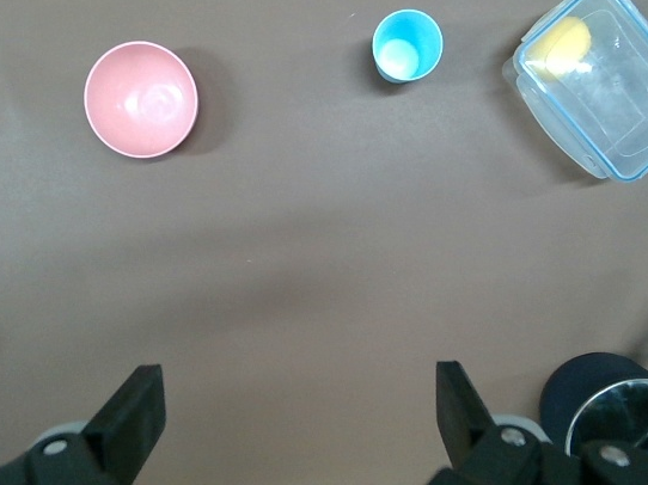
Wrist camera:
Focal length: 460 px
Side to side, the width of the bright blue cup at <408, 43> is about 8.1 centimetres.
